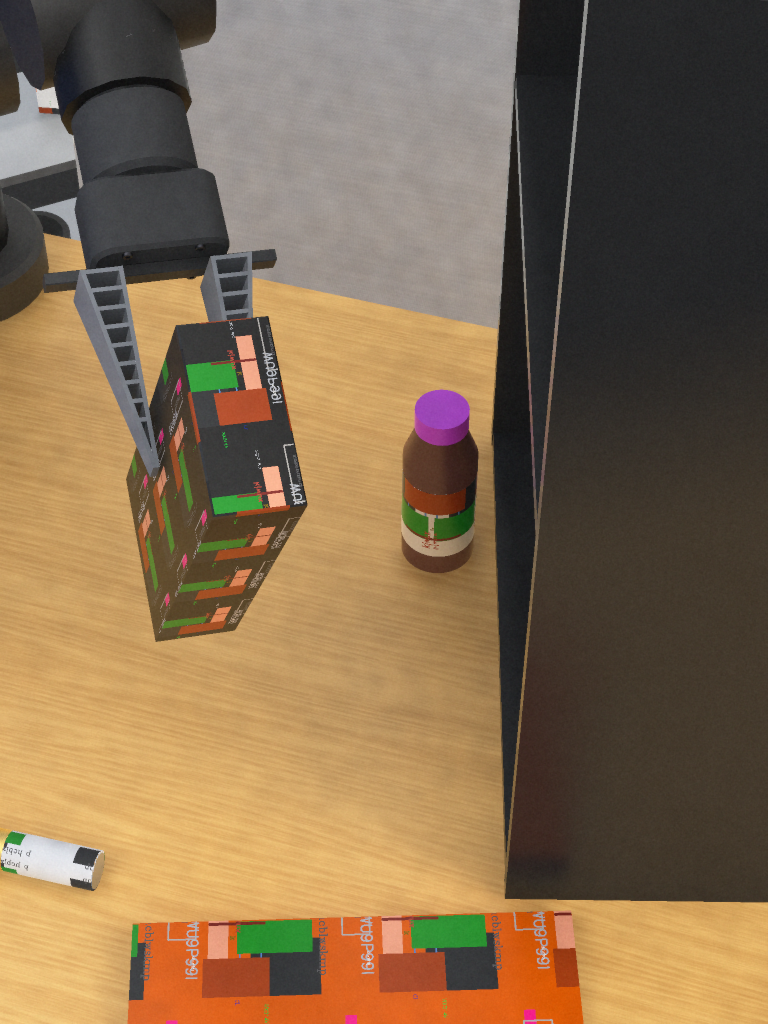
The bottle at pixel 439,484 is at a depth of 114 cm.
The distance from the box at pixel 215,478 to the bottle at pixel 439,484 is 33 cm.
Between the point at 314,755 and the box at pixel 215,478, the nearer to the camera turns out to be the box at pixel 215,478.
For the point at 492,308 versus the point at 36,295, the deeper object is the point at 492,308.
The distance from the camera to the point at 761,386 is 77 cm.
